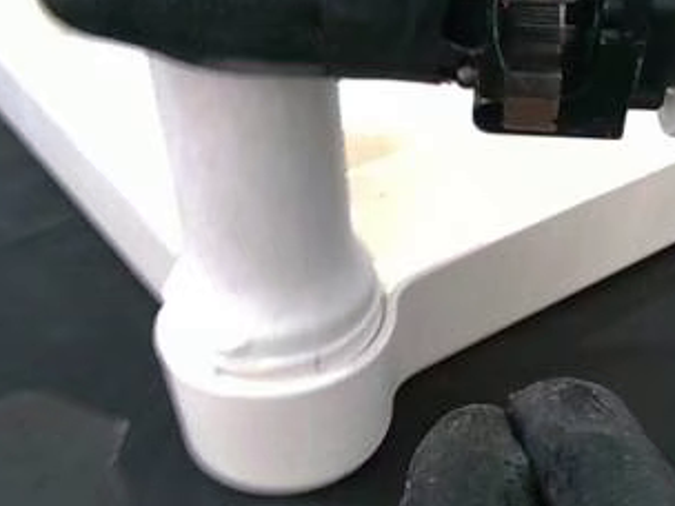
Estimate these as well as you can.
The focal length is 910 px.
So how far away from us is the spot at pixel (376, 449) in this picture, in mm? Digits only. 198
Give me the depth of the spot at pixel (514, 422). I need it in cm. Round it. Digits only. 9
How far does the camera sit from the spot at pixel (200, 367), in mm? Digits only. 176
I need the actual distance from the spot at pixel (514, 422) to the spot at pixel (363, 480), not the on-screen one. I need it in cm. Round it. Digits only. 11
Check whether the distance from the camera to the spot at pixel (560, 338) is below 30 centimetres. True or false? True.
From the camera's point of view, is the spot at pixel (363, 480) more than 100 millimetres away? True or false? True.
